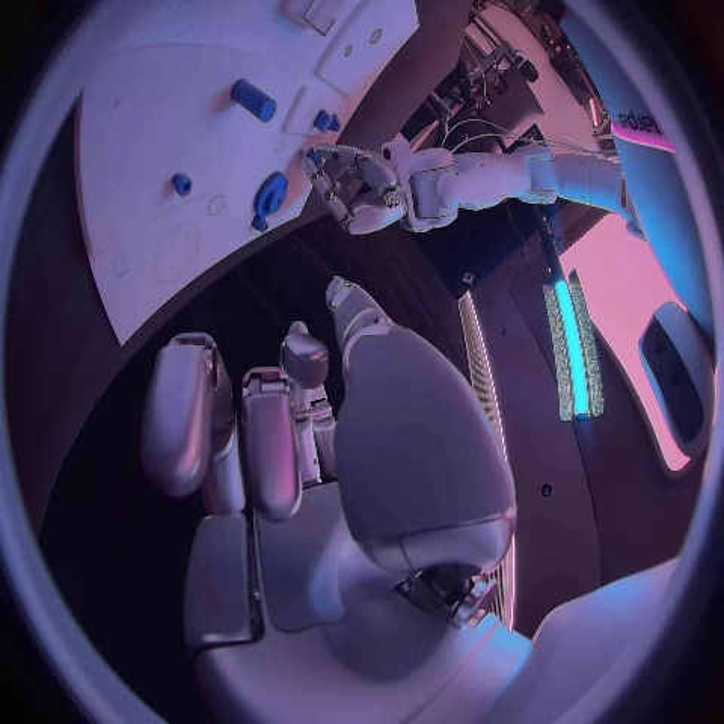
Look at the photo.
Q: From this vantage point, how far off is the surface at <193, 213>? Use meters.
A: approx. 0.149 m
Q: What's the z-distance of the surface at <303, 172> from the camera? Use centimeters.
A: approx. 29.1 cm
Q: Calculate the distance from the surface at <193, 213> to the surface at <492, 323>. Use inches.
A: approx. 109.4 in
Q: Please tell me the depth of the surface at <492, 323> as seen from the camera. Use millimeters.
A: approx. 2189 mm
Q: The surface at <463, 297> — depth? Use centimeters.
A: approx. 296.4 cm
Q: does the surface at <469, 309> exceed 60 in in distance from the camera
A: yes
